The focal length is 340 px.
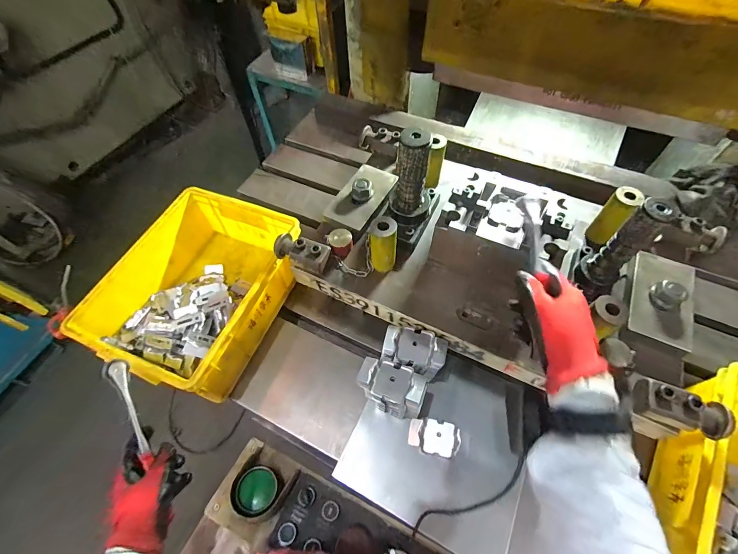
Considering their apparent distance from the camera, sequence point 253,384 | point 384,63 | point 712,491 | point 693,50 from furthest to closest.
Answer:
point 253,384 → point 712,491 → point 384,63 → point 693,50

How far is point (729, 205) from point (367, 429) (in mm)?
818

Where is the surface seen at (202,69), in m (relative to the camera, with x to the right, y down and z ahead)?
(-1.114, -1.392, 2.305)

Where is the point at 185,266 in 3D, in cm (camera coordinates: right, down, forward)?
(-38.8, -2.3, 72.8)

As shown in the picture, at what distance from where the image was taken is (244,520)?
24.43 inches

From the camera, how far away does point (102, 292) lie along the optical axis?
58.8cm

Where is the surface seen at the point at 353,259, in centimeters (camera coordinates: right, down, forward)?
(-2.6, -2.9, 58.9)

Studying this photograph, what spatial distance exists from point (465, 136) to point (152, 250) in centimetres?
74.1

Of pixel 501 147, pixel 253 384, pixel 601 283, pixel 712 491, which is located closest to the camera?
pixel 712 491

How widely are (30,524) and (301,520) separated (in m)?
1.497

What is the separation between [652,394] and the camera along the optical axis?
0.431m

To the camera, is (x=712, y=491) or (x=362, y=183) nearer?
(x=712, y=491)

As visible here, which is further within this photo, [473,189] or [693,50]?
[473,189]

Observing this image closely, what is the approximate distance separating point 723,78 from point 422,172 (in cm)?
33.3

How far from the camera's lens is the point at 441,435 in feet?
1.804

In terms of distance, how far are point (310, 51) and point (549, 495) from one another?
57.86 inches

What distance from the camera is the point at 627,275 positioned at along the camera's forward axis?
1.822ft

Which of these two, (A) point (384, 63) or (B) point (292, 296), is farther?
(B) point (292, 296)

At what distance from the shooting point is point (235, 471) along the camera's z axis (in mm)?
651

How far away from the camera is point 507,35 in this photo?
9.98 inches

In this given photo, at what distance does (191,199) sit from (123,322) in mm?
266

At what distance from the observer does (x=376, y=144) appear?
0.727 meters

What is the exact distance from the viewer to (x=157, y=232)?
0.654m
